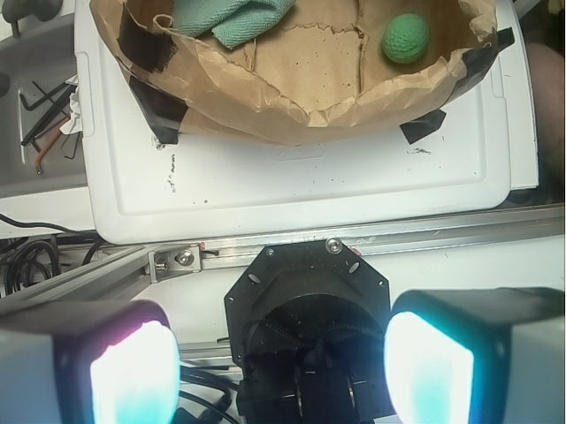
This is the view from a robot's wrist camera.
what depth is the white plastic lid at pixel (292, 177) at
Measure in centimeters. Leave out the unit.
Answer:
25.7
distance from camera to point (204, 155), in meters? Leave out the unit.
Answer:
0.261
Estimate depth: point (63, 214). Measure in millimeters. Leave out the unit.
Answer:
294
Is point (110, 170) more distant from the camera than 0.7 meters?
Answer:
no
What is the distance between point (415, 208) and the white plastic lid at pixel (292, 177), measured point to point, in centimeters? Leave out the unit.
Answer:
11.2
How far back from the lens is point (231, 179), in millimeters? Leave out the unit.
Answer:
260
